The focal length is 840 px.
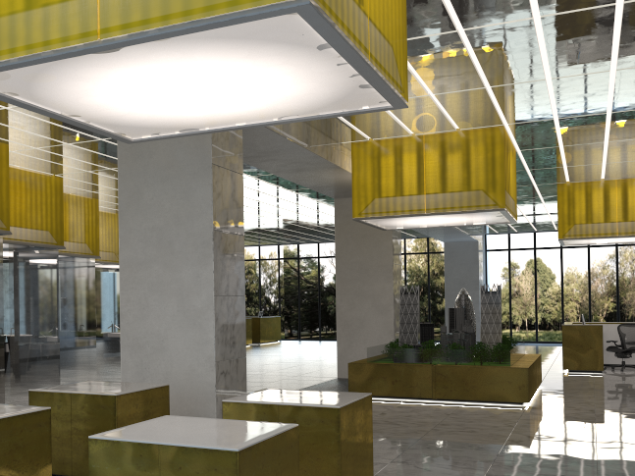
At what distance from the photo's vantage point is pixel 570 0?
12.0 metres

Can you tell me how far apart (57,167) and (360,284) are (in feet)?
32.2

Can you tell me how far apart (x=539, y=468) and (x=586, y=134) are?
10.9 metres

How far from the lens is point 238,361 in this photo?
45.0 ft

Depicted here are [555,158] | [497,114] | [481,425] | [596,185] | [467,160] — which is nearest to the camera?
[481,425]

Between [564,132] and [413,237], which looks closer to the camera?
[564,132]

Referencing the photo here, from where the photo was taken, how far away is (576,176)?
1124 inches

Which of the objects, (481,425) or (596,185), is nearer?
(481,425)

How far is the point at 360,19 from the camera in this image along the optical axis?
7096mm

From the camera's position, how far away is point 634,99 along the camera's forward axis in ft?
59.6

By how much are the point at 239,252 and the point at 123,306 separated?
2.11m

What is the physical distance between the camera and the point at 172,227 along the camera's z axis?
1308 cm

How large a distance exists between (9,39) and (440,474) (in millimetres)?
8092

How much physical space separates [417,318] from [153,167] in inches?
433

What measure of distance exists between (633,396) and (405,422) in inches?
316

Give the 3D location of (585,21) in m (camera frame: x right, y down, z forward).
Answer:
(3.30, -2.80, 12.92)

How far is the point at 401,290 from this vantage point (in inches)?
900

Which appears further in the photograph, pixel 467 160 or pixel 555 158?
pixel 555 158

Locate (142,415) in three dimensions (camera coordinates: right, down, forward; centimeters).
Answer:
(-212, 224, 1044)

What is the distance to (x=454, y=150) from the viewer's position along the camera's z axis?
789 inches

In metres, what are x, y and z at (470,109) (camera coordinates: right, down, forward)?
(2.73, -2.41, 17.95)

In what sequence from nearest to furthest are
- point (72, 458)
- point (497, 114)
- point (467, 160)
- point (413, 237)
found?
point (72, 458) < point (497, 114) < point (467, 160) < point (413, 237)

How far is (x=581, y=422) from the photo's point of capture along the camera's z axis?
57.3 ft
